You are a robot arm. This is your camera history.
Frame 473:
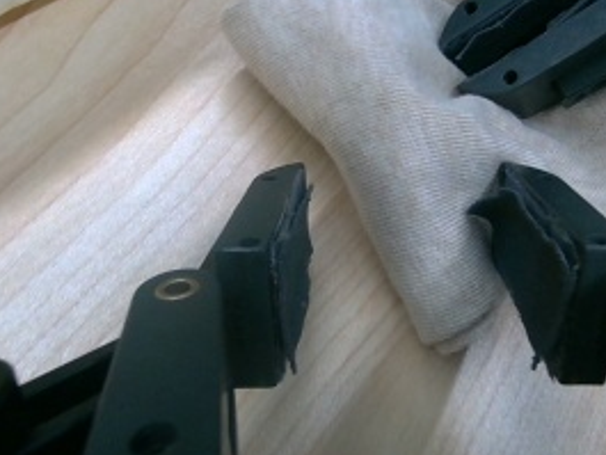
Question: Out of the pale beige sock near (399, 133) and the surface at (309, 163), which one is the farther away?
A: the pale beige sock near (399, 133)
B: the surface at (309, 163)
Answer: B

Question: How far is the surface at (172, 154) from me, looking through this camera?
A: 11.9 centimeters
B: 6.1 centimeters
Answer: A

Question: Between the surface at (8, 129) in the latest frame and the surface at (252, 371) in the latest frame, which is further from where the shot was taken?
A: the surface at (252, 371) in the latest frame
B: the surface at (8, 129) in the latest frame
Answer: B

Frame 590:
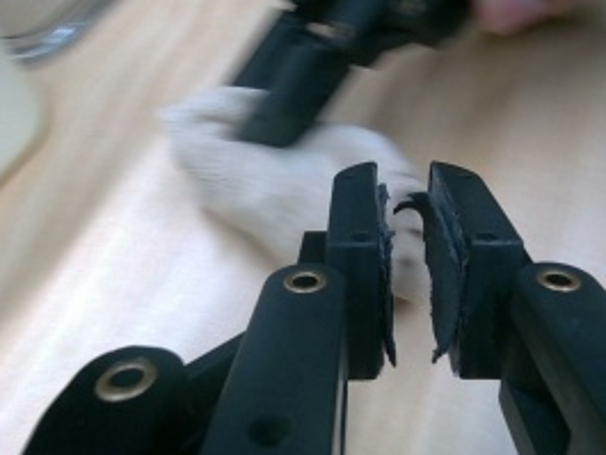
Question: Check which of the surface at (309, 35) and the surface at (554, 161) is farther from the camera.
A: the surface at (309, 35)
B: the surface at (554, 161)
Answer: B

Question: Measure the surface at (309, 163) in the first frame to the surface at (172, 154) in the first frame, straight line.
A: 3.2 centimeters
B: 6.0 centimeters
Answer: A

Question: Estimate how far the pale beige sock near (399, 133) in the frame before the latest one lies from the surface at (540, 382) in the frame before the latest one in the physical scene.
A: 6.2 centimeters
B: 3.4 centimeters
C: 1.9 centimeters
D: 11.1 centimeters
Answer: A

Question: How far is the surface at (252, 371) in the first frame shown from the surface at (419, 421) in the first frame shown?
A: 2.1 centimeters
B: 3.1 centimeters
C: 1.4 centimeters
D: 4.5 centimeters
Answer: D

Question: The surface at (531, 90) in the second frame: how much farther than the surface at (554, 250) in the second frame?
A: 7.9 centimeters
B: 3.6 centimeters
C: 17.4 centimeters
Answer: B

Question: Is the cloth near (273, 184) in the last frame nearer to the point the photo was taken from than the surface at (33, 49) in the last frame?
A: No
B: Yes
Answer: B

